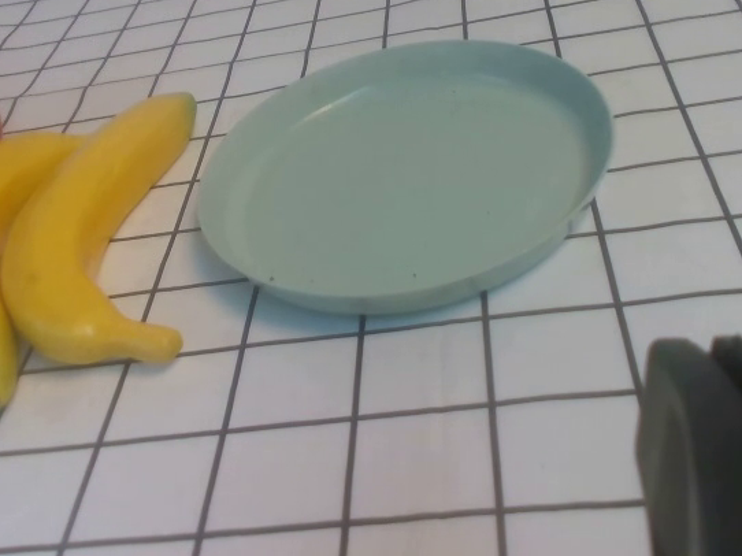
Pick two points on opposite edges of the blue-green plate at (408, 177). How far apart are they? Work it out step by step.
Actual size ≈ 19.3 cm
Opposite edges: (200, 217), (611, 140)
Size in the image = √((611 − 200)² + (217 − 140)²) = 418 px
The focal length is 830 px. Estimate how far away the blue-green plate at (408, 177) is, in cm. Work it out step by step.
Distance = focal length × actual size ÷ size in the image = 830 × 19.3 ÷ 418 = 38.3 cm
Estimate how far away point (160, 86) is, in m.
0.541
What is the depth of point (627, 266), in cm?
33.6
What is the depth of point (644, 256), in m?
0.338
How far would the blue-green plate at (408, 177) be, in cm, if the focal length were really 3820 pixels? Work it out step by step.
Distance = focal length × actual size ÷ size in the image = 3820 × 19.3 ÷ 418 = 176.4 cm
